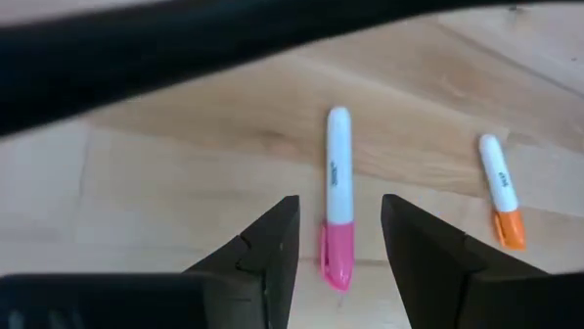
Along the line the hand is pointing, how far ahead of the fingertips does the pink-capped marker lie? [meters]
0.032 meters.

